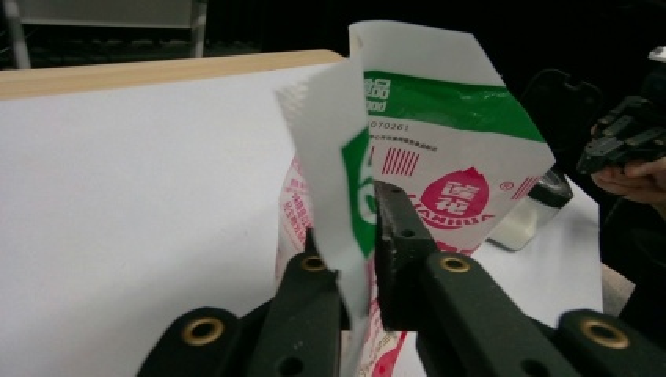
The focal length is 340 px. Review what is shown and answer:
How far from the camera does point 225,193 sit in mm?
296

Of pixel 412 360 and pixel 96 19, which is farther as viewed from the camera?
pixel 96 19

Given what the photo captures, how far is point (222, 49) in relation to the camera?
231.4 centimetres

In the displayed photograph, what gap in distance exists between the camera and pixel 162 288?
21.0 centimetres

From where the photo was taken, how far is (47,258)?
20.7 cm

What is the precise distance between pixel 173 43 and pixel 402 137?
7.901ft

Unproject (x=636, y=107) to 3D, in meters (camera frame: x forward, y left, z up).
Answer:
(0.339, -0.305, 0.081)

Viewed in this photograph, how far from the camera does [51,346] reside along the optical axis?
172 mm

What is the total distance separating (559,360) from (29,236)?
28.0 cm

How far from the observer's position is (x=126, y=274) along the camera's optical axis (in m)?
0.210

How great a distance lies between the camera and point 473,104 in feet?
0.349

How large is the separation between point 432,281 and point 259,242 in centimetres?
21.5

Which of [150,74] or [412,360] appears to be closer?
[412,360]

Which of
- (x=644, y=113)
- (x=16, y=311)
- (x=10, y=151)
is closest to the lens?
(x=16, y=311)

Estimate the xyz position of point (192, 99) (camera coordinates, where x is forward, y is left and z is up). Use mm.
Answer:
(395, 163, 103)

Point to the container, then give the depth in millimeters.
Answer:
(533, 212), 328 millimeters

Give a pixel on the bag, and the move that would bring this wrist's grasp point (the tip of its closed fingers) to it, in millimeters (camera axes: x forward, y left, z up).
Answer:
[462, 157], offset (13, -39, 19)

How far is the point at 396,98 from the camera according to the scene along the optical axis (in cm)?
10.6

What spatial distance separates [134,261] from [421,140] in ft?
0.652
